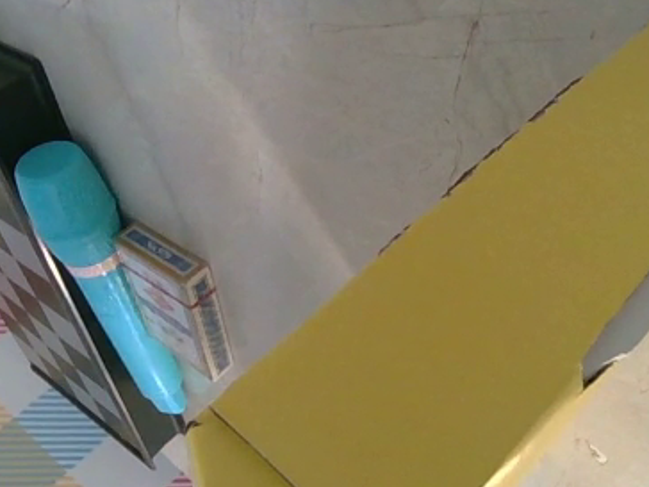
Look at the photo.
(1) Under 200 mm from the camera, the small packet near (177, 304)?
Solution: No.
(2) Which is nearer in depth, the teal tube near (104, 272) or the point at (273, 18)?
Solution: The point at (273, 18).
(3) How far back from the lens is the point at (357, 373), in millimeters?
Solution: About 90 mm.
